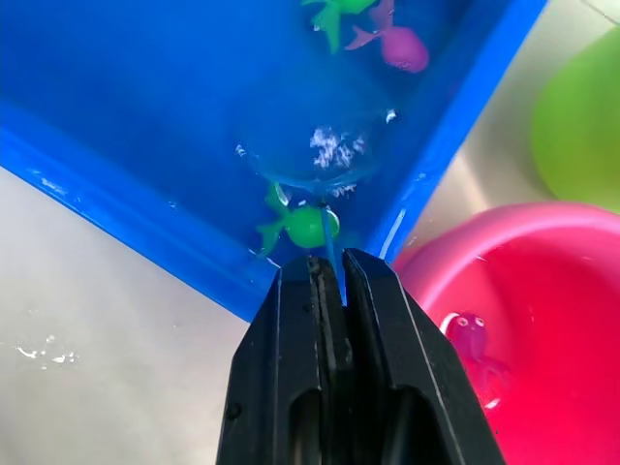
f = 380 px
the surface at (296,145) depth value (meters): 0.17
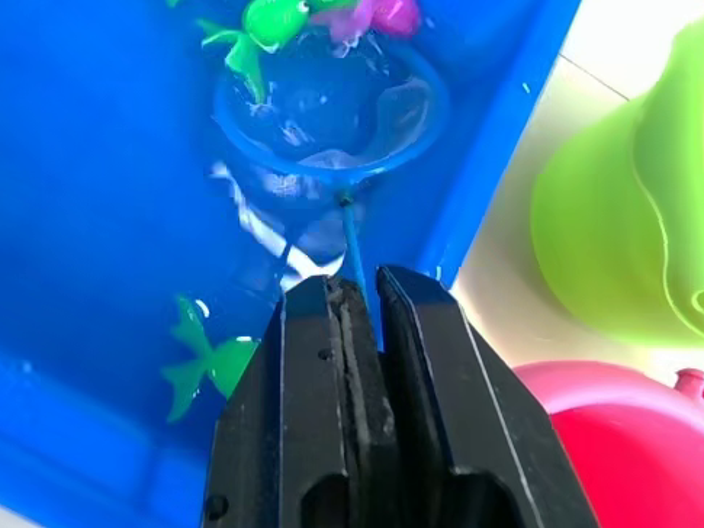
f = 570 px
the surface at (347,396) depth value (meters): 0.07
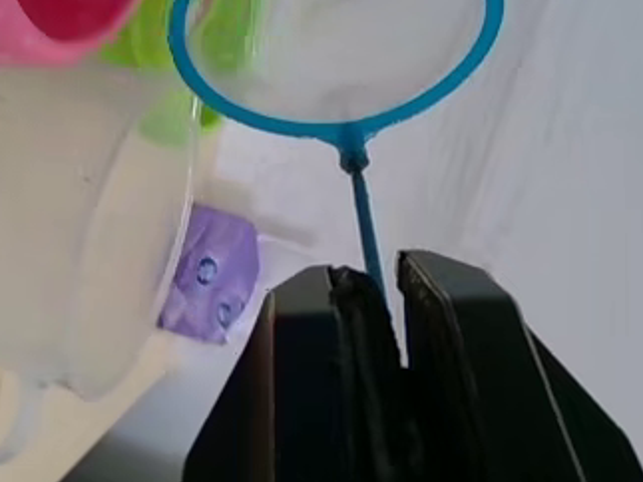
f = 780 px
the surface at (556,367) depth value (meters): 0.07
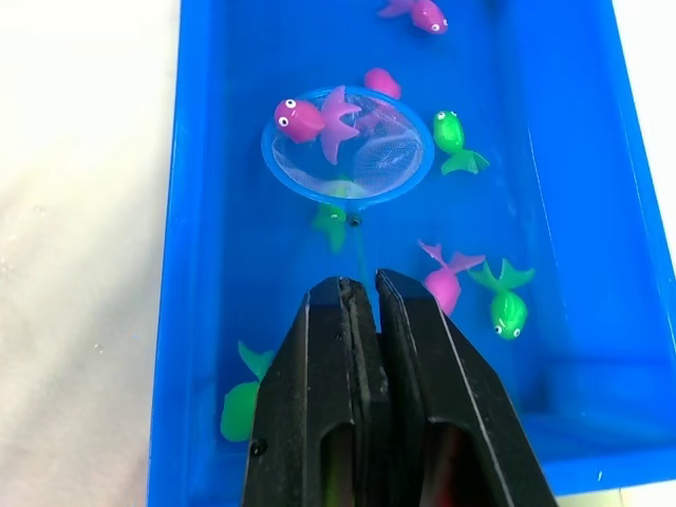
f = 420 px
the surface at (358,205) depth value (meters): 0.17
